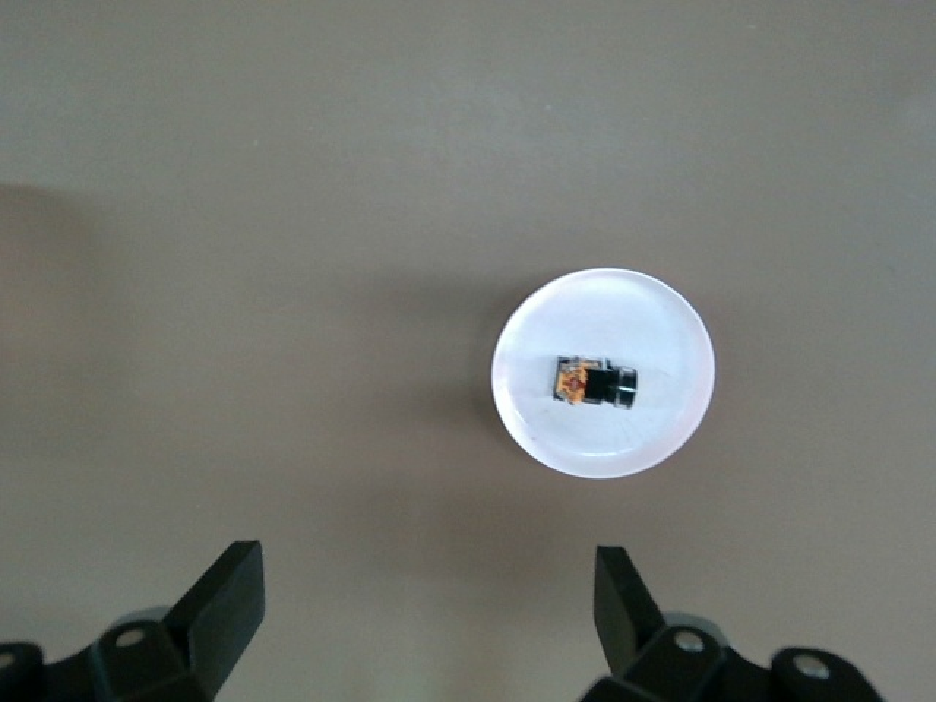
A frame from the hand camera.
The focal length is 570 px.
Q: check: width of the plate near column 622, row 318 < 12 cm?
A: No
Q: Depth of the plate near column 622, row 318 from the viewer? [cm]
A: 47.5 cm
